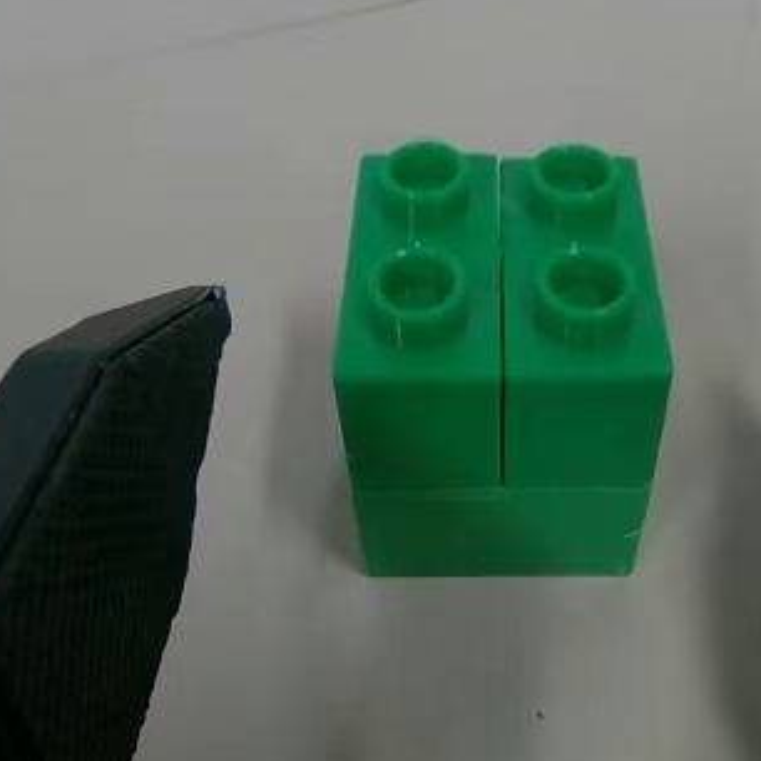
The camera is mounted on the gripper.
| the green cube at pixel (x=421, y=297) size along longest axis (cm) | 3.7 |
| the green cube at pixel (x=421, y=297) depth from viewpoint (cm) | 10.0 |
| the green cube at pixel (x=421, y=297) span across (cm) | 1.6 |
